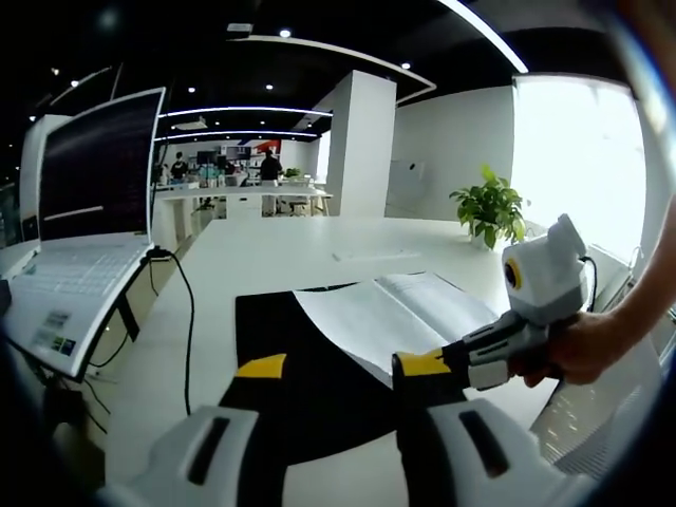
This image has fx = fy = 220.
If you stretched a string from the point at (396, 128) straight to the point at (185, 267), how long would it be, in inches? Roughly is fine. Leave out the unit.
173
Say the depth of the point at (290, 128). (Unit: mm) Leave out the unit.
5939
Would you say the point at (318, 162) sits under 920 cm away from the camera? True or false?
True.
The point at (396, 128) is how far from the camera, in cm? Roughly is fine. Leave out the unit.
377
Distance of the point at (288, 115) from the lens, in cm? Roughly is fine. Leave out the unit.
542
